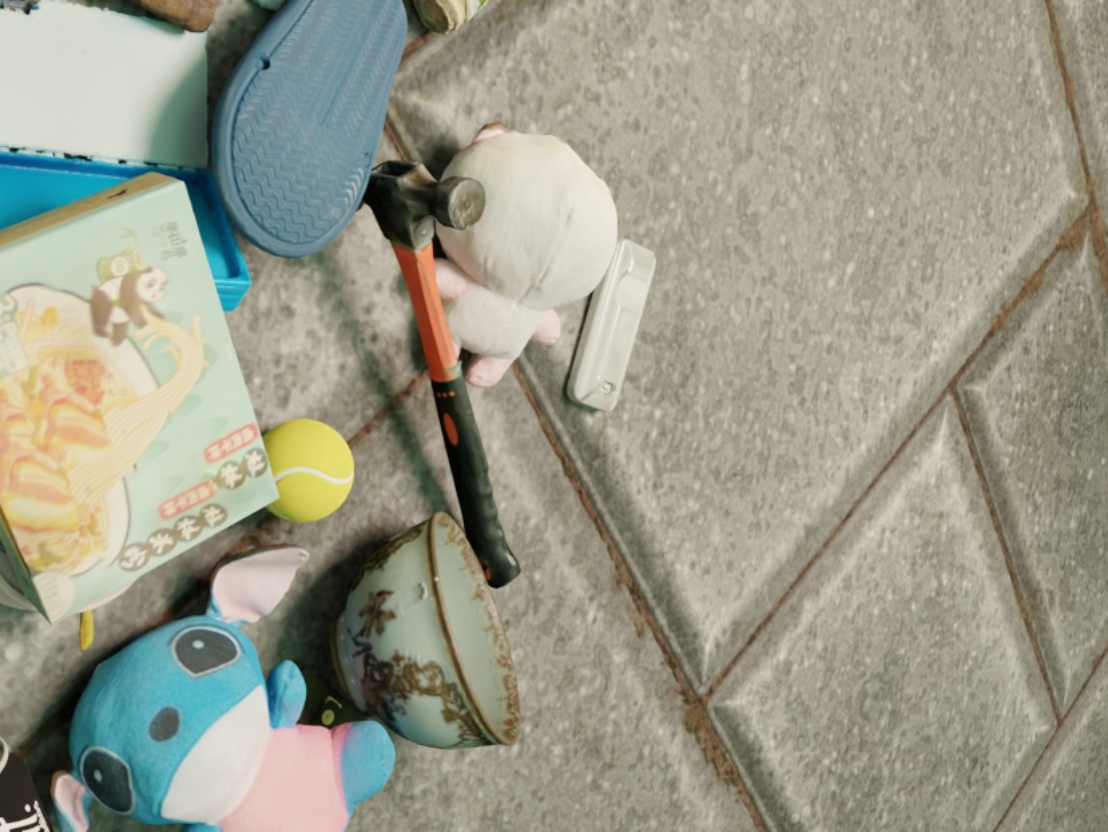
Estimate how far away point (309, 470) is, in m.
0.75
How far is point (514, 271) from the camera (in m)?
0.80
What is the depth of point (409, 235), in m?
0.81
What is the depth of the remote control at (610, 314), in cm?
96.1
